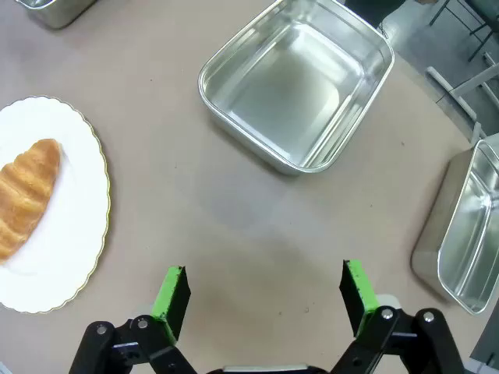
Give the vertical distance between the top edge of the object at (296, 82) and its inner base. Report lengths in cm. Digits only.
5.4
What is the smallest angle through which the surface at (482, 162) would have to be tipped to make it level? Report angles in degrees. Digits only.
77
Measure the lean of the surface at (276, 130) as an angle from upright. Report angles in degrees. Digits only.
89
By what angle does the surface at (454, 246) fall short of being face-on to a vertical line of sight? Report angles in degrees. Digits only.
1
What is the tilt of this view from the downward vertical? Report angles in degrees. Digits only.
11
